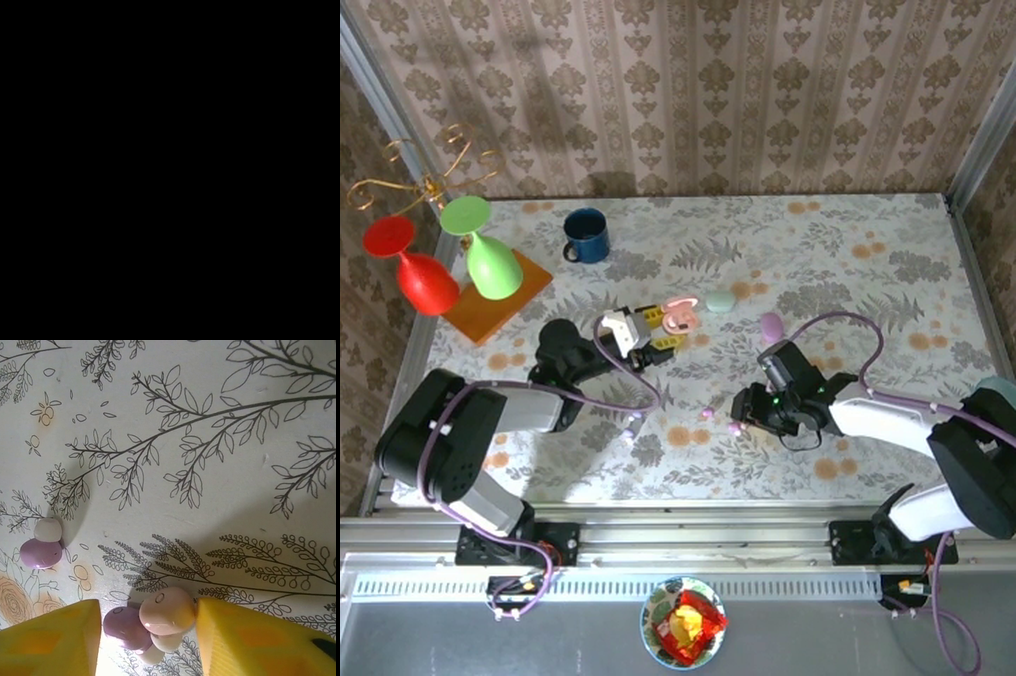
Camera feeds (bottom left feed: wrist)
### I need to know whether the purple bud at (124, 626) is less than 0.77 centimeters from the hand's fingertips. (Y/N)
N

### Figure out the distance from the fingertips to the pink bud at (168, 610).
The Euclidean distance from the gripper fingertips to the pink bud at (168, 610) is 0.7 centimeters.

